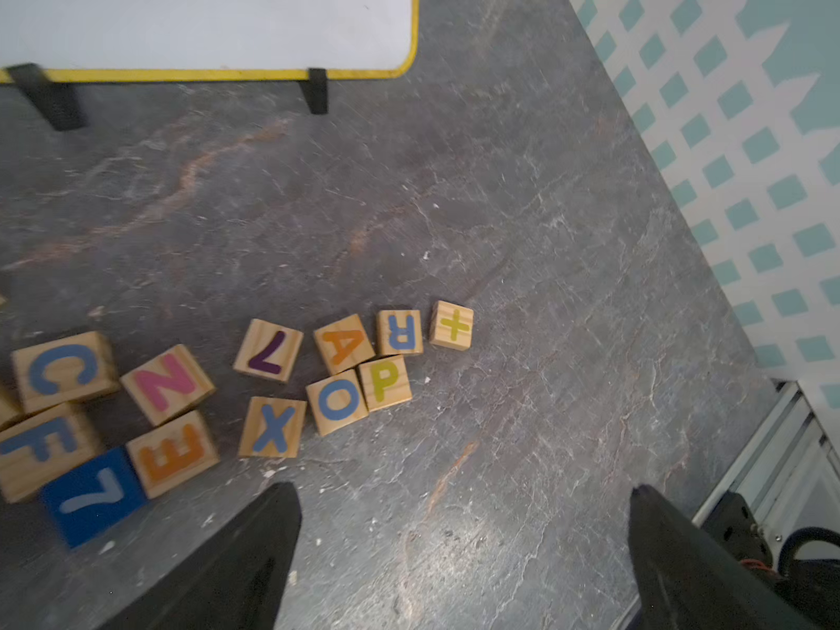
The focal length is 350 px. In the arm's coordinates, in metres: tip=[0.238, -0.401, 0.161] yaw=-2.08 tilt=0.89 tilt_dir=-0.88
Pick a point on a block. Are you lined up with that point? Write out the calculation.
Block: pixel (343, 344)
Where the gripper would land if lowered vertically: (362, 468)
Gap right in the image ≈ -0.021 m
Gap up in the image ≈ 0.072 m
Image right, in the arm's axes = (cos(yaw), sin(yaw)) = (cos(-2.08), sin(-2.08)) = (-0.487, -0.873)
Image up, in the arm's axes = (-sin(yaw), cos(yaw)) = (0.873, -0.487)
Move = gap right × image right + gap up × image up = -0.021 × (-0.487, -0.873) + 0.072 × (0.873, -0.487) = (0.073, -0.017) m
Goal = tip + move = (0.238, -0.401) + (0.073, -0.017) = (0.311, -0.418) m
Length of the move = √(0.073² + (-0.017)²) = 0.075 m
Lined up (within 0.02 m)? 0.075 ≥ 0.02, so no
